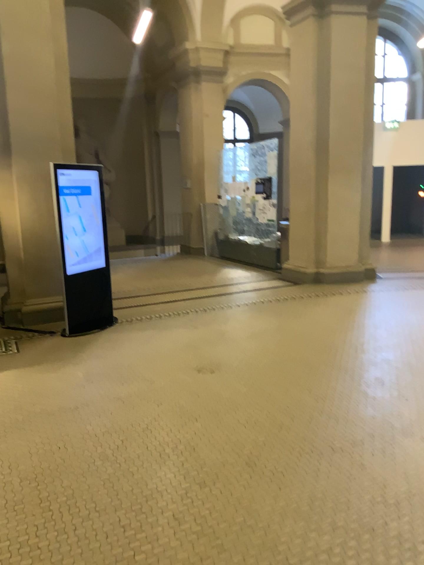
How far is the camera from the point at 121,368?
4039mm

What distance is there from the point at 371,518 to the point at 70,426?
1889 millimetres

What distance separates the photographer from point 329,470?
98.6 inches

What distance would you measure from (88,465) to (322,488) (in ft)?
4.16

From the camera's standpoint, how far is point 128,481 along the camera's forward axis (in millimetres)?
2457

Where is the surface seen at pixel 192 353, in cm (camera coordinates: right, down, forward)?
(-18, 72, 437)

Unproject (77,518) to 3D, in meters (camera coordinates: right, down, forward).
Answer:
(-0.63, 1.13, 2.18)

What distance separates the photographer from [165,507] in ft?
7.38

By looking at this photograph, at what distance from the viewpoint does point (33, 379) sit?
3840 mm

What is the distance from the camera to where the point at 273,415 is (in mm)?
3123

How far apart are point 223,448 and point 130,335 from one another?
2430 millimetres

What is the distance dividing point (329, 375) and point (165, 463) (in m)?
1.69

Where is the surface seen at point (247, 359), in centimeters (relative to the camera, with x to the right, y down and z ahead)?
(32, 74, 416)

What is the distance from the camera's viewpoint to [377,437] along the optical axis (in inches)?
111

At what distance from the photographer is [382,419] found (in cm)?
305

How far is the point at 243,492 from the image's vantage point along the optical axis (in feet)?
7.68
